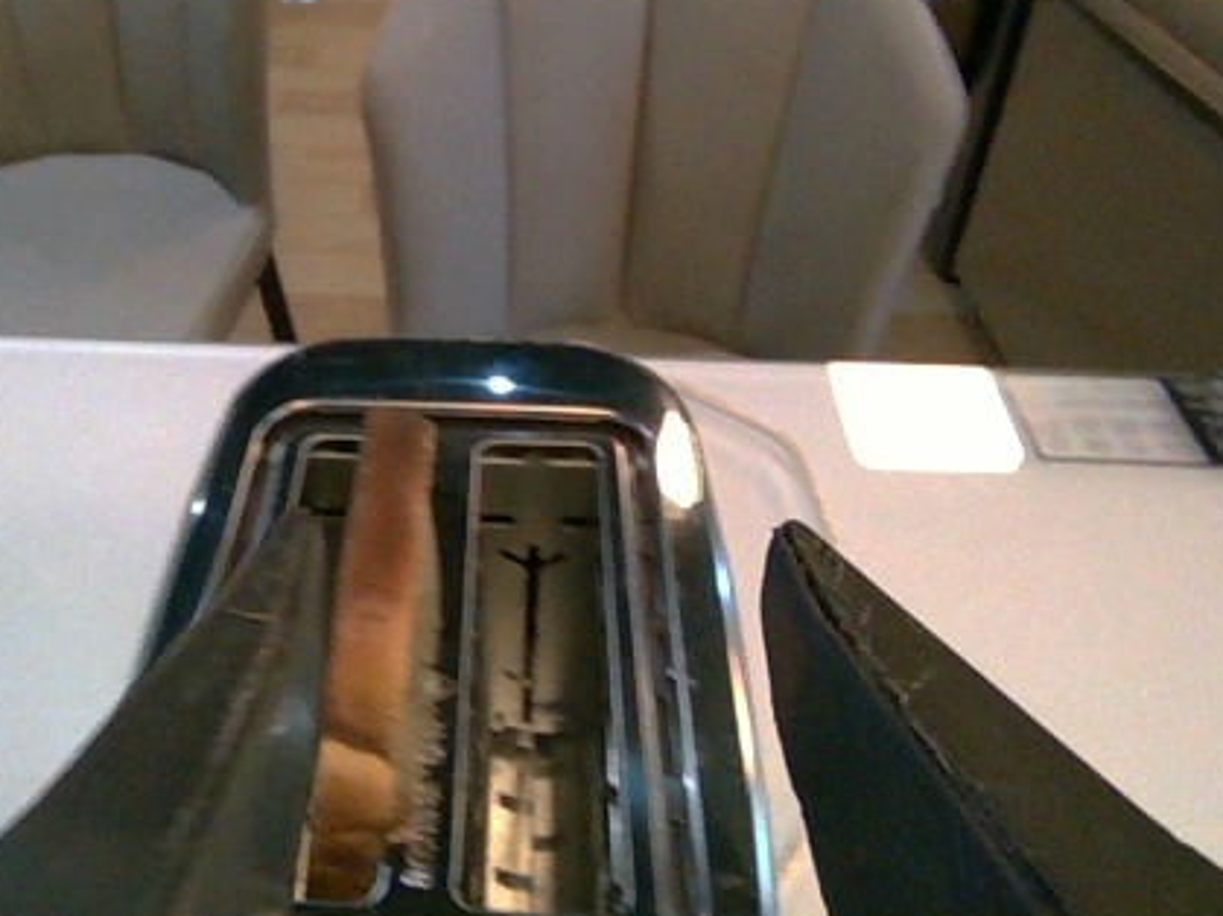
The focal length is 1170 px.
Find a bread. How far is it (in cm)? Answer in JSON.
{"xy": [383, 611], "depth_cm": 26.7}
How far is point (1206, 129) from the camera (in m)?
1.291
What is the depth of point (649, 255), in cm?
112.8
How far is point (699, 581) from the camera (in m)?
0.314
